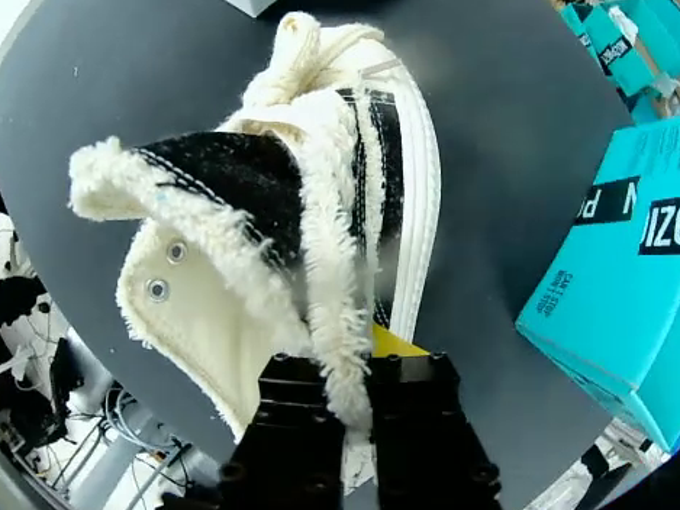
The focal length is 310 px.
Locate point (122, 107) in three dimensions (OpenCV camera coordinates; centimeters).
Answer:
(-21.1, -12.9, 21.0)

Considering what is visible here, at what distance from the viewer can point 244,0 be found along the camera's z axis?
0.605 feet

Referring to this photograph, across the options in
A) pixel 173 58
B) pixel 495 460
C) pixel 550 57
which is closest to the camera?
pixel 173 58

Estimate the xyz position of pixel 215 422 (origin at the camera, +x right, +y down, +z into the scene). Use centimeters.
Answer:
(-12.9, 17.4, 26.0)

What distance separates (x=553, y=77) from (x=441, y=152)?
7.15 inches

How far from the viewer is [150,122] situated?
8.46 inches

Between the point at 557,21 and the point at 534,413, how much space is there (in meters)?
0.50

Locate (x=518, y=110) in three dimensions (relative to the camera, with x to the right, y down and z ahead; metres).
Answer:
(0.173, -0.137, 0.236)

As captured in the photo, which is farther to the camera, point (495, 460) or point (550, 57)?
point (495, 460)

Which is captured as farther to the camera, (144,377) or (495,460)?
(495,460)

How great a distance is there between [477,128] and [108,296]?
15.21 inches

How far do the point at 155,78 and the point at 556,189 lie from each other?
40.8 centimetres

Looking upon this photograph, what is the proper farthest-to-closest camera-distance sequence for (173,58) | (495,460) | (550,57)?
(495,460), (550,57), (173,58)

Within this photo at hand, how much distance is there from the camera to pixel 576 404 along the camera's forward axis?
0.977 feet

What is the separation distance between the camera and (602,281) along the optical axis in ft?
0.60

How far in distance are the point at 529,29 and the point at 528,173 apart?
0.18 metres

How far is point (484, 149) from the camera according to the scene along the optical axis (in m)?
0.24

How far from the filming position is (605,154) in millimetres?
247

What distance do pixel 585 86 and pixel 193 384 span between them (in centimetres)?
54.3

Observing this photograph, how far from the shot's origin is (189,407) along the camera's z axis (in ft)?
0.84

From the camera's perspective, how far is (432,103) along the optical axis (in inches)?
9.07

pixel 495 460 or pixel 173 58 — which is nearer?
pixel 173 58

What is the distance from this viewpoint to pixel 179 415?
0.26 meters
